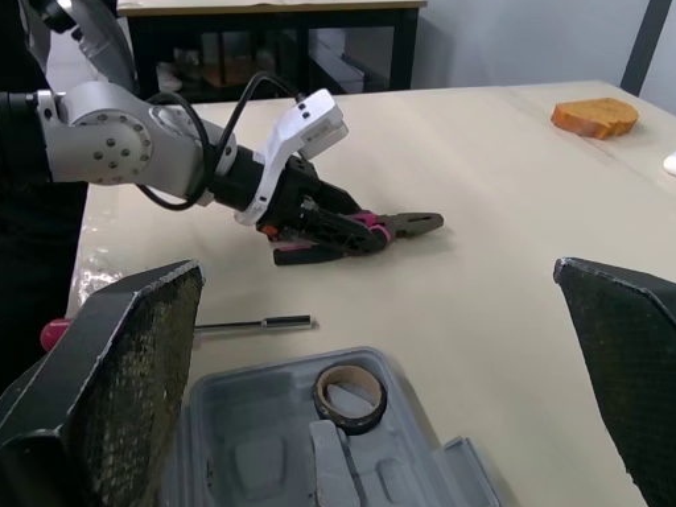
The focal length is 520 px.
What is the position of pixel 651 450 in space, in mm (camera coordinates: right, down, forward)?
(45, 28, 74)

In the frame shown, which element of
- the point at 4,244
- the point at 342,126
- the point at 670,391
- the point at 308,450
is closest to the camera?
the point at 670,391

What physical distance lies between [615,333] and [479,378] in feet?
0.861

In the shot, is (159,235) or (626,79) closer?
(159,235)

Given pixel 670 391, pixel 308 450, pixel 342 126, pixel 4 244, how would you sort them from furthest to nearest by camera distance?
pixel 4 244 > pixel 342 126 > pixel 308 450 > pixel 670 391

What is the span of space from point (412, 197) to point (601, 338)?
43.8cm

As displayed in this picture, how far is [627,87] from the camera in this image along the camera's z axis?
0.871 metres

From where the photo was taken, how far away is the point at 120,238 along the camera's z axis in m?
0.436

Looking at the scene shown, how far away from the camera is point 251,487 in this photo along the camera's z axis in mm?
258

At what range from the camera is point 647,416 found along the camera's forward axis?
0.075 metres

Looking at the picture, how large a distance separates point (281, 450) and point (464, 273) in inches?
8.50

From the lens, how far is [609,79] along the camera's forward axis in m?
0.894

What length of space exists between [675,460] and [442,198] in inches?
18.24

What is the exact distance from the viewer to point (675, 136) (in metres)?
0.707

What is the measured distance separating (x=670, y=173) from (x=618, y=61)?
0.366 metres

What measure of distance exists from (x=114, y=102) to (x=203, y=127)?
6.5cm

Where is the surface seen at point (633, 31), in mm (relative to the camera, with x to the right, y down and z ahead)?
(485, -366, 840)

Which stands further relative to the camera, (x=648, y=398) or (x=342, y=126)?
(x=342, y=126)

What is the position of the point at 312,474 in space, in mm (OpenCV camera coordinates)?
(-13, 114, 267)

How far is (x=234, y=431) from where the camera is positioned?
0.282 meters

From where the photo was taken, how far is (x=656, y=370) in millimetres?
72

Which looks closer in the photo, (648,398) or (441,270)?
(648,398)

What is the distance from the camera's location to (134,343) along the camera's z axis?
0.070 metres
